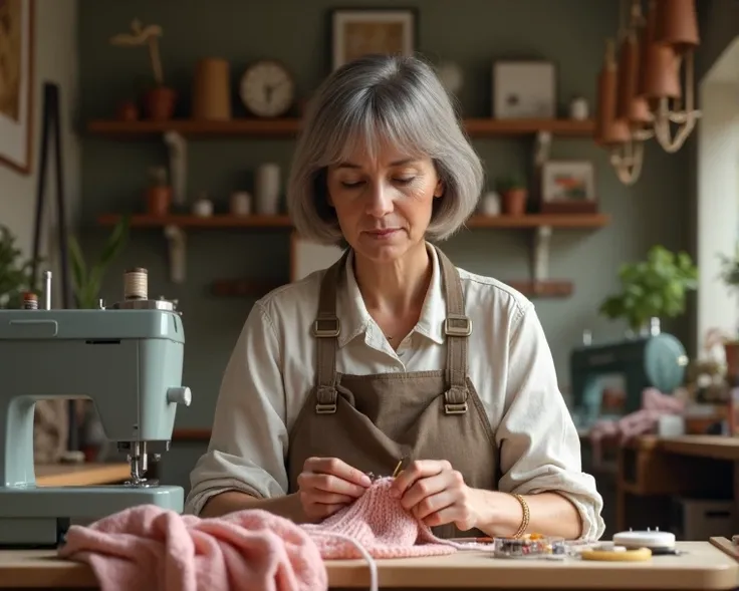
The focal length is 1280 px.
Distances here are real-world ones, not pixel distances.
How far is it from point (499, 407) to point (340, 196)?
0.40 meters

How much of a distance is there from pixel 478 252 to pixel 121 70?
1781 millimetres

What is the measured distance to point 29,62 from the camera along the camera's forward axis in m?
4.94

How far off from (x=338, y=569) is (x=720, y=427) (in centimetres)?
294

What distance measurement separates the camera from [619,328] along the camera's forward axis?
5574mm

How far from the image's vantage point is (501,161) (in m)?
5.62

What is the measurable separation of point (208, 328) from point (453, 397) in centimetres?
373

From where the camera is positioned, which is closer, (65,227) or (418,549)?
(418,549)

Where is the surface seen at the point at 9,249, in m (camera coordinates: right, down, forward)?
(-1.10, -0.14, 3.91)

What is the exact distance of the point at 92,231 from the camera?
5656mm

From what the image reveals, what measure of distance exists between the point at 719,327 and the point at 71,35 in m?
3.05

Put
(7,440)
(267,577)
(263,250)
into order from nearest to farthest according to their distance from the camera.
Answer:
(267,577), (7,440), (263,250)

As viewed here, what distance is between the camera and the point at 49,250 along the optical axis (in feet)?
17.4

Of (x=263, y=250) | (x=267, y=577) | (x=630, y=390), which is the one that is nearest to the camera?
(x=267, y=577)

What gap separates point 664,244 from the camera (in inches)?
220

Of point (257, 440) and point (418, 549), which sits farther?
point (257, 440)

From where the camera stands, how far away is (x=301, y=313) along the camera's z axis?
6.59ft

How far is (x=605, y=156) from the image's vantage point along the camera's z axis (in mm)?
5602

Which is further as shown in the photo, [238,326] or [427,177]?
[238,326]

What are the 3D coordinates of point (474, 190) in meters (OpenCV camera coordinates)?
(0.17, -0.17, 2.08)

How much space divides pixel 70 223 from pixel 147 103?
0.62 m

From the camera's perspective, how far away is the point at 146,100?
18.1 ft

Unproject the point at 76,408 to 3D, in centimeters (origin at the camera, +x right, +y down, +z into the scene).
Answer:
(-114, 44, 498)
